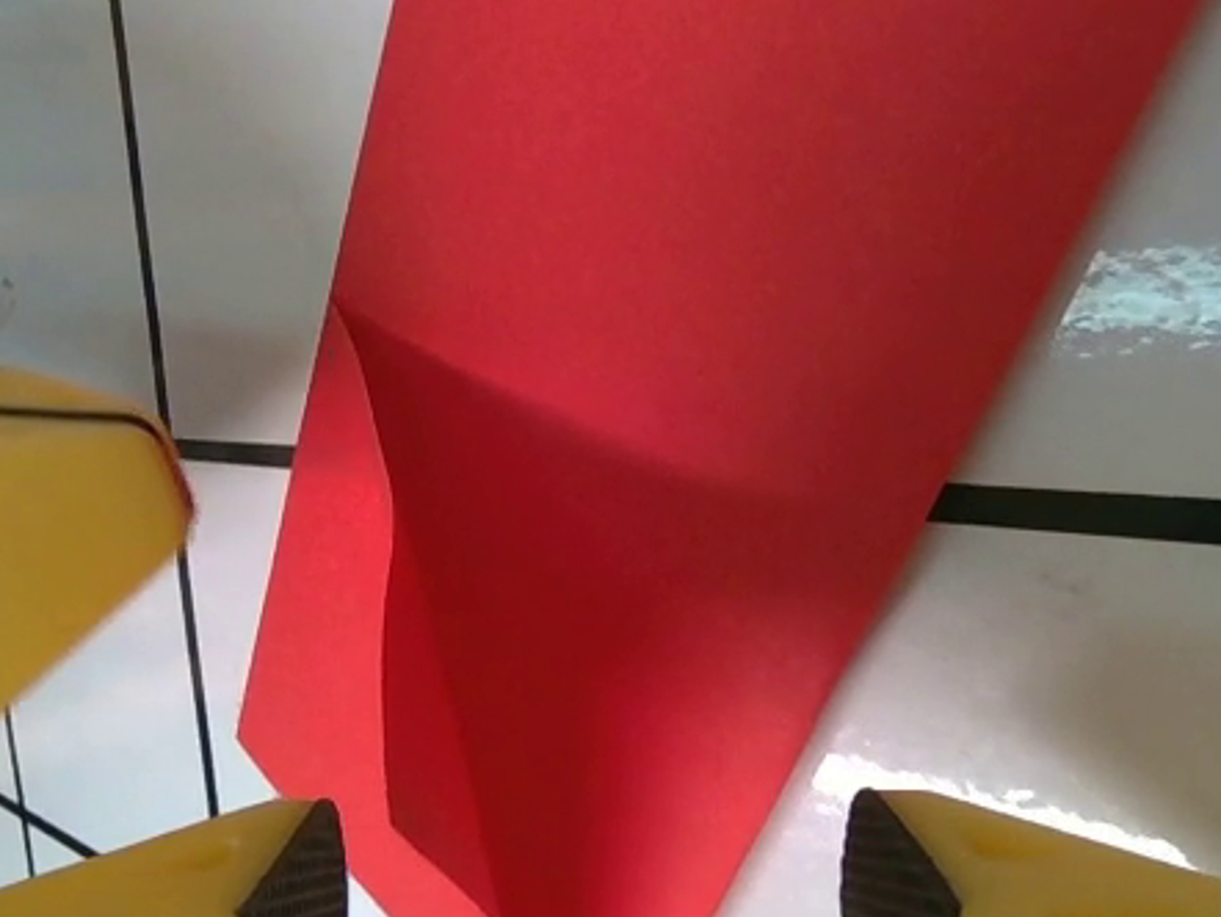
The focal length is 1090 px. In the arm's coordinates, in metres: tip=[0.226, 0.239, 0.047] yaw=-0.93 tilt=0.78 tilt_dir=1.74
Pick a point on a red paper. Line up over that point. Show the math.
Red paper: pixel (772, 70)
Spot straight below the gripper: (814, 722)
Error right in the picture: about -0.004 m
Error up in the picture: about 0.069 m
Picture right, in the arm's axes = (cos(yaw), sin(yaw)) = (cos(-0.93), sin(-0.93)) = (0.598, -0.802)
Picture up, in the arm's axes = (-sin(yaw), cos(yaw)) = (0.802, 0.598)
Move = error right * picture right + error up * picture up = -0.004 * (0.598, -0.802) + 0.069 * (0.802, 0.598) = (0.053, 0.044) m
Goal = tip + move = (0.226, 0.239) + (0.053, 0.044) = (0.279, 0.283) m
Length of the move = sqrt(0.053^2 + 0.044^2) = 0.069 m
Already lined up (within 0.02 m)? 0.069 >= 0.02, so no
